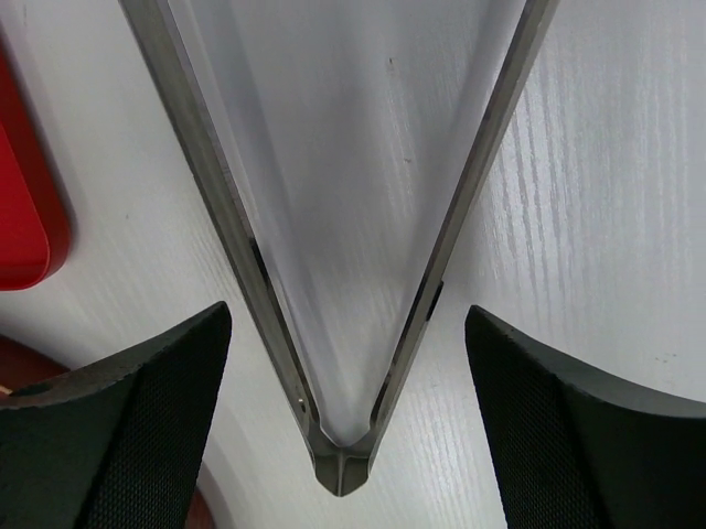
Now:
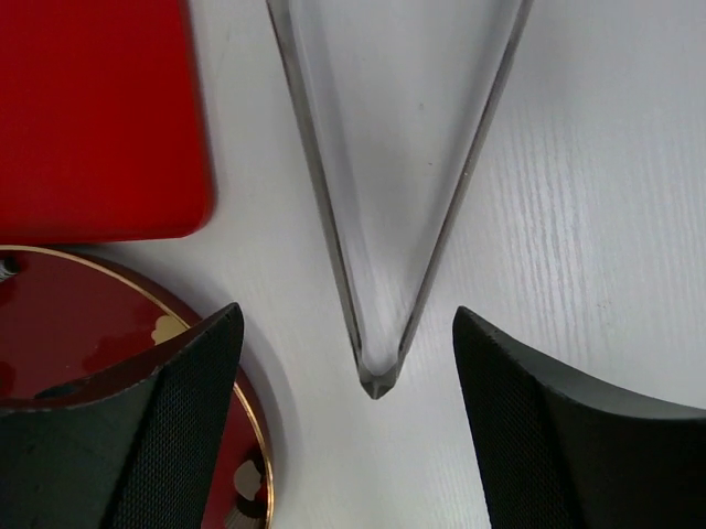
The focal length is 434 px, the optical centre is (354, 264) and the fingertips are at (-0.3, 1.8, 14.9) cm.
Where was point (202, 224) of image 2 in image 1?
[57, 263]
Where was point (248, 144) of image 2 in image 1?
[106, 138]
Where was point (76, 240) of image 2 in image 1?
out of view
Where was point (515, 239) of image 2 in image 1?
[542, 273]
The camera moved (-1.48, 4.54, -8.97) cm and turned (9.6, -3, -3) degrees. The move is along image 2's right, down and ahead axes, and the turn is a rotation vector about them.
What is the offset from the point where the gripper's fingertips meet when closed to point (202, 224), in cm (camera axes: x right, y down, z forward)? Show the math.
Same point in image 1: (57, 263)
Lens distortion: small
Without the rotation = (57, 263) rotated by (-9.6, 3, 3) degrees = (85, 320)
Parallax in x = 85 - 202 = -117 px
Pixels from centre = 85 - 354 = -269 px
Depth = (focal length * move right - pixels from centre * move ahead) / parallax = (434 * (-1.48) - (-269) * (-8.97)) / (-117) = (-642.32 - 2412.93) / (-117) = -3055.25 / (-117) = 26.1 cm
Right of the camera = (x - centre x) * depth / focal length = (202 - 354) * 26.1 / 434 = -9.1 cm
Down from the camera = (y - centre y) * depth / focal length = (224 - 264) * 26.1 / 434 = -2.4 cm
Offset = (right, down, depth) - fingertips = (-9.1, -2.4, 26.1) - (-0.3, 1.8, 14.9) = (-8.8, -4.2, 11.2) cm
Between the fingers? no
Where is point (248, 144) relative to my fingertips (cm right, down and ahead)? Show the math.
Same point in image 1: (106, 138)
Lens distortion: small
Without the rotation = (106, 138) rotated by (-9.6, 3, 3) degrees = (148, 205)
Parallax in x = 148 - 248 = -100 px
Pixels from centre = 148 - 354 = -206 px
Depth = (focal length * move right - pixels from centre * move ahead) / parallax = (434 * (-1.48) - (-206) * (-8.97)) / (-100) = (-642.32 - 1847.82) / (-100) = -2490.14 / (-100) = 24.9 cm
Right of the camera = (x - centre x) * depth / focal length = (248 - 354) * 24.9 / 434 = -6.1 cm
Down from the camera = (y - centre y) * depth / focal length = (144 - 264) * 24.9 / 434 = -6.9 cm
Offset = (right, down, depth) - fingertips = (-6.1, -6.9, 24.9) - (-0.3, 1.8, 14.9) = (-5.8, -8.7, 10.0) cm
Between the fingers? no
